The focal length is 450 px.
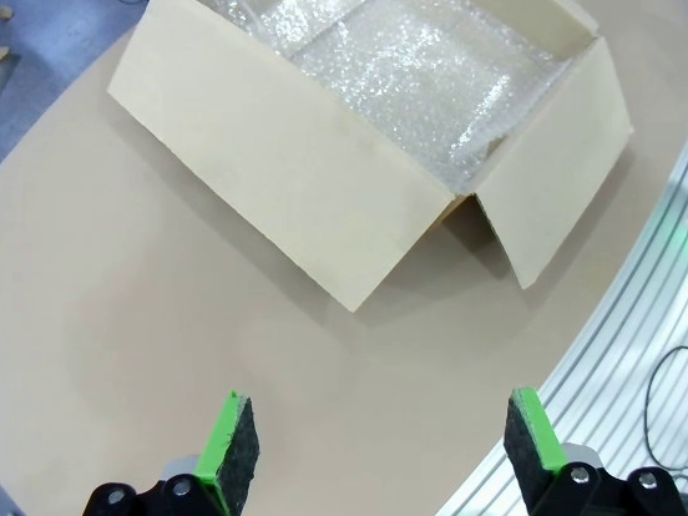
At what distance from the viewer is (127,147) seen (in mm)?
418

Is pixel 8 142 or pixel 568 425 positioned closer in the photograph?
pixel 568 425

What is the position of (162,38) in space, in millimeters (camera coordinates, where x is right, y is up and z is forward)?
(-169, 204, 362)

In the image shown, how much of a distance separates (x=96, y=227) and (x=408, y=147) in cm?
31.4

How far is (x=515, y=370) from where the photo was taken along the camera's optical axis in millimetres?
399

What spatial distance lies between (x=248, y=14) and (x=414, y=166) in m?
0.263

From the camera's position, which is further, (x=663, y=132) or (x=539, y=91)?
(x=663, y=132)

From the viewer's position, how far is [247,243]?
1.336ft

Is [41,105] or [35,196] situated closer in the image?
[35,196]

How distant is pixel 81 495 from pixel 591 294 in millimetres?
558

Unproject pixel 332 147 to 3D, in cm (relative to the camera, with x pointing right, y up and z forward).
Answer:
(-0.9, 8.4, 33.8)

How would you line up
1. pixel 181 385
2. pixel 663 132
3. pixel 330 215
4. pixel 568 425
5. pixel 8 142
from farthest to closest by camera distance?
pixel 8 142, pixel 568 425, pixel 663 132, pixel 181 385, pixel 330 215

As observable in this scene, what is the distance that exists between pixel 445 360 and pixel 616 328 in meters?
0.343

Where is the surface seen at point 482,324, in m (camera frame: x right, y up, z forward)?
(0.130, -0.062, 0.406)

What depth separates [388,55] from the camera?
43.9cm

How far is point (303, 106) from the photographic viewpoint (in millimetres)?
336

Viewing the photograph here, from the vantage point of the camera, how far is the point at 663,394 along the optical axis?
1.808 ft

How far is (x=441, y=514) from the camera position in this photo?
0.500m

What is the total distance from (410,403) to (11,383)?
406 millimetres

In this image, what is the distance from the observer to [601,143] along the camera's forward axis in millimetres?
388

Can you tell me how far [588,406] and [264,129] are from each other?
54.3 centimetres

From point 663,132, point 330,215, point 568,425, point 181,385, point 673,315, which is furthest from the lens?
point 673,315

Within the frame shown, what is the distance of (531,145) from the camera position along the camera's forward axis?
33.0 centimetres
